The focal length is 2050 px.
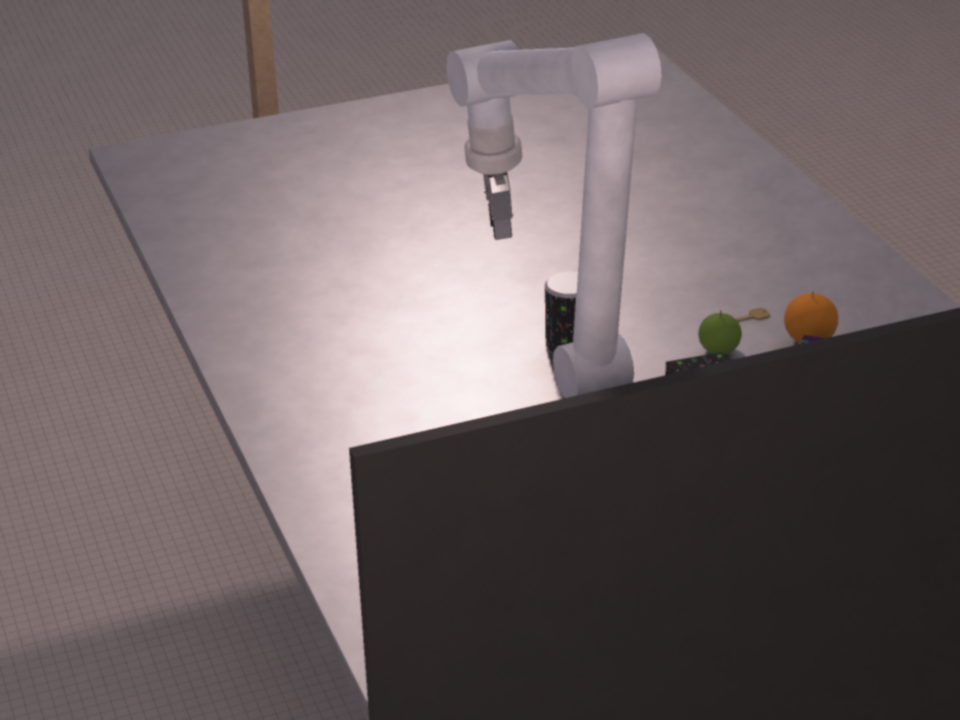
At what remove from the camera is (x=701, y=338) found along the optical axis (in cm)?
302.4

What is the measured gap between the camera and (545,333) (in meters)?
3.06

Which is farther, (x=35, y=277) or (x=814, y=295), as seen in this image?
(x=35, y=277)

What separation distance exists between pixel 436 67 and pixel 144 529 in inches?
93.21

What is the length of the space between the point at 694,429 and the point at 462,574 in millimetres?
305

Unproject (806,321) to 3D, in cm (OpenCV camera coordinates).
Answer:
(48.0, -5.7, 301.3)

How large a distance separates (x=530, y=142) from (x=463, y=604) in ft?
5.06

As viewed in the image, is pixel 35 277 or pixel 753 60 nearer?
pixel 35 277

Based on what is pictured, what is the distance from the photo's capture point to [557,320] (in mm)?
3014

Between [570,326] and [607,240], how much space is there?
464 mm

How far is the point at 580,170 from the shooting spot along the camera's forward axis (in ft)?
11.74

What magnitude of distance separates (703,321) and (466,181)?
0.68 metres

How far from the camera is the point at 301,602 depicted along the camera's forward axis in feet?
12.95

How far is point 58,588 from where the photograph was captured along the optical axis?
4.01m

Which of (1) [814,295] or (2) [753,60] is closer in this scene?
(1) [814,295]

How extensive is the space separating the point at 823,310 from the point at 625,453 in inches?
33.01

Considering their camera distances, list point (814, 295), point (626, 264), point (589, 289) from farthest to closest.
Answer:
point (626, 264) → point (814, 295) → point (589, 289)

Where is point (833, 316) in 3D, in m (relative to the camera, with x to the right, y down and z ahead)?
(0.521, -0.064, 3.022)

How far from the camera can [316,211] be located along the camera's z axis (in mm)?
3474

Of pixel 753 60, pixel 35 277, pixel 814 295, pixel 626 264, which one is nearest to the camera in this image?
pixel 814 295

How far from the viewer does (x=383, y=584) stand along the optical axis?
223.9 centimetres

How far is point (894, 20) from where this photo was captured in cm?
632.7

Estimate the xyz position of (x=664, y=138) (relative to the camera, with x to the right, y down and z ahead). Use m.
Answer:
(0.331, -0.397, 3.679)
